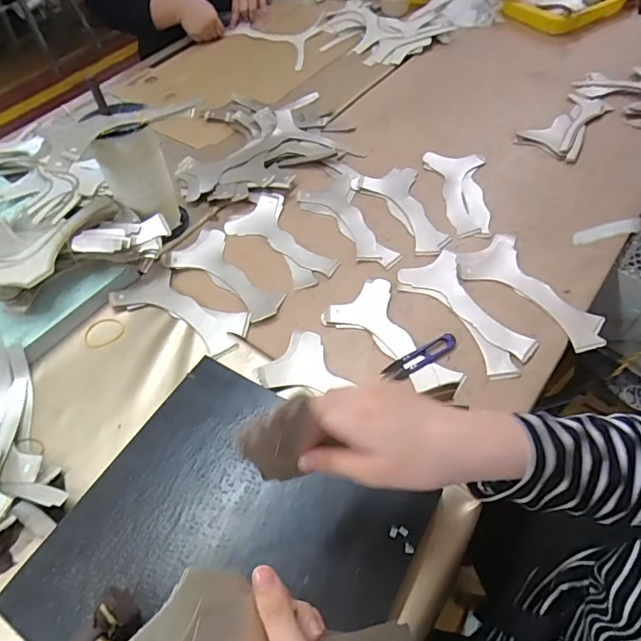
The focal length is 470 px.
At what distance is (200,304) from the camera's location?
62.5 cm

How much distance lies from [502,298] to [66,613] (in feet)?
1.831

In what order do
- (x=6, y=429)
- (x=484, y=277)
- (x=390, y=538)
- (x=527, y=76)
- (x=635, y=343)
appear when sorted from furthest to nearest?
(x=527, y=76) > (x=635, y=343) > (x=484, y=277) > (x=6, y=429) > (x=390, y=538)

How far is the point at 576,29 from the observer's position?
0.979 m

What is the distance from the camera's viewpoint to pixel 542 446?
31.7cm

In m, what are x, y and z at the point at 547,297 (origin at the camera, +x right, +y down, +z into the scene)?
(0.283, -0.029, 0.590)

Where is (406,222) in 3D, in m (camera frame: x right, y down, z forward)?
(0.125, -0.142, 0.688)

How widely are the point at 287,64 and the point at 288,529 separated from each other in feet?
3.120

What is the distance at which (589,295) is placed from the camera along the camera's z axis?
0.582 m

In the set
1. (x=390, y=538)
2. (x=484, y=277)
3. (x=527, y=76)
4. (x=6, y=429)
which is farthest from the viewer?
(x=527, y=76)

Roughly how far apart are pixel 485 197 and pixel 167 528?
0.598 meters

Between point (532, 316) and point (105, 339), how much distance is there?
0.534 m

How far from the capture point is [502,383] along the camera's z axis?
0.530m

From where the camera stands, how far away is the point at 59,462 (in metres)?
0.508

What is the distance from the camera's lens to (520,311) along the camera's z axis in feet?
1.908

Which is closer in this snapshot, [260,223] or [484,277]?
[484,277]

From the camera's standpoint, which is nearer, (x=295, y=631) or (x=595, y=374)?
(x=295, y=631)

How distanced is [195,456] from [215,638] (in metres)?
0.231

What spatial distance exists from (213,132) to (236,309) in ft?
1.376

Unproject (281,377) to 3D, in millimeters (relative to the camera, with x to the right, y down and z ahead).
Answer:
(-44, 65, 538)

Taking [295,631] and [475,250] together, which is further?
[475,250]

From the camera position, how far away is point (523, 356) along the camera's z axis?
0.543 m

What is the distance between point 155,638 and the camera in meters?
0.254
